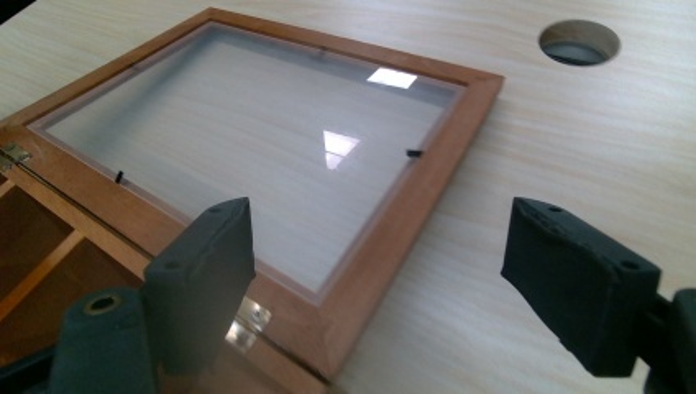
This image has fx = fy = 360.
1. How much distance lies between the point at (x=271, y=163) and the point at (x=187, y=112), point to point?
A) 2.7 centimetres B) 9.1 centimetres C) 4.9 centimetres
B) 9.1 centimetres
2. From the point at (x=233, y=104), how far is the point at (x=215, y=288)?
A) 21.2 centimetres B) 46.1 centimetres
A) 21.2 centimetres
3. what's the real distance the point at (x=335, y=145) to the point at (x=304, y=355)
A) 14.6 centimetres B) 8.8 centimetres
A) 14.6 centimetres
